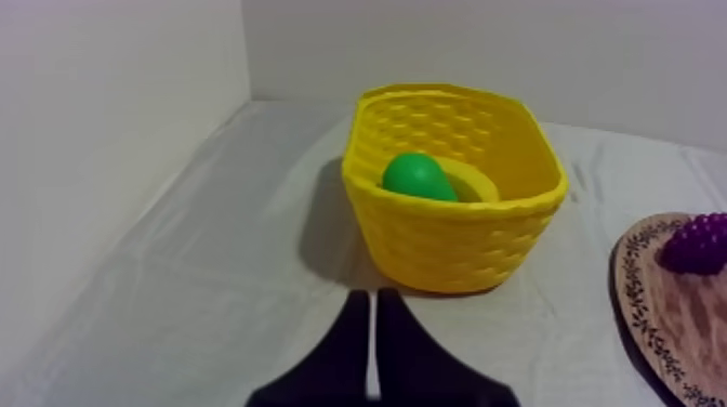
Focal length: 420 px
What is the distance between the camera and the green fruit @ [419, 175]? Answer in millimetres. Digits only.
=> 414
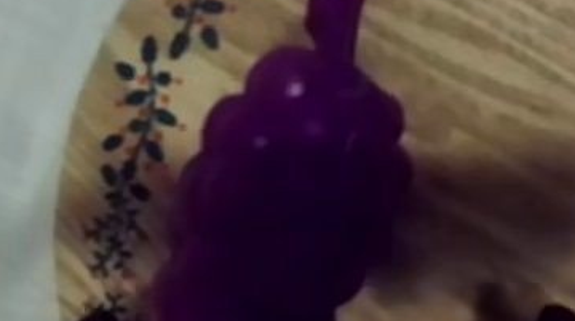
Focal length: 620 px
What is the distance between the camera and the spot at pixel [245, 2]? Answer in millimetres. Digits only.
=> 194
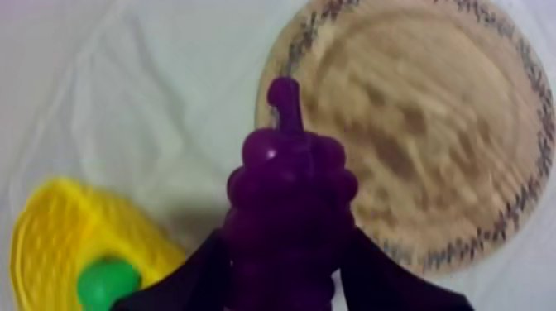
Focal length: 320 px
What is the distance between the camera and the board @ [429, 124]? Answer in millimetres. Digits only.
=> 288
